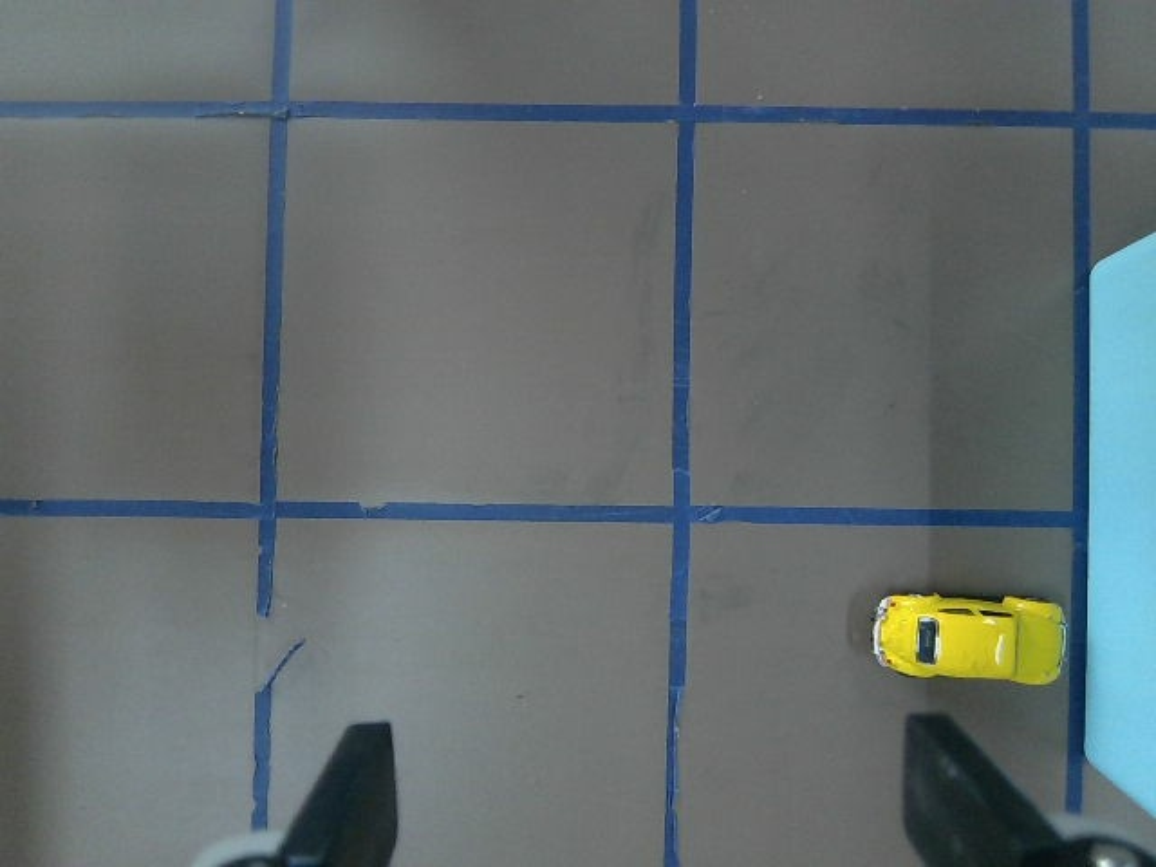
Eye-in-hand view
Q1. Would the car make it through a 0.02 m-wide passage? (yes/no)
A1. no

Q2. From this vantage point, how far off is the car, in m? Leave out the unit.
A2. 0.467

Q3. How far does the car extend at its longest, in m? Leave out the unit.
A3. 0.106

